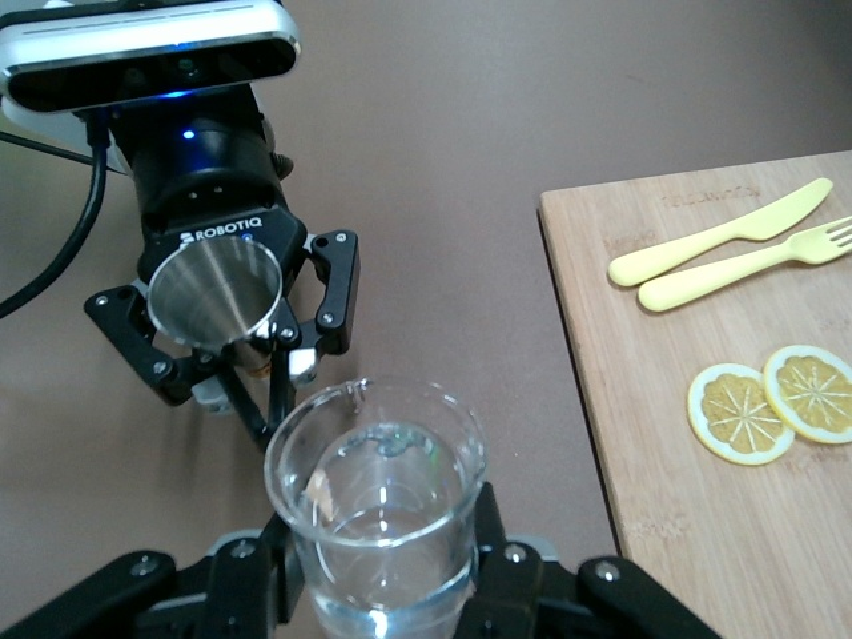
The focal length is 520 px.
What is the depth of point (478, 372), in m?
0.340
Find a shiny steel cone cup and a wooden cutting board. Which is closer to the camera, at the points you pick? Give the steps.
Shiny steel cone cup: at (214, 293), depth: about 20.8 cm
Wooden cutting board: at (750, 545), depth: about 26.5 cm
Compare the depths: 20.8 < 26.5
Closer: shiny steel cone cup
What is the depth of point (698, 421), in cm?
29.2
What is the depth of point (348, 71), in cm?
48.9
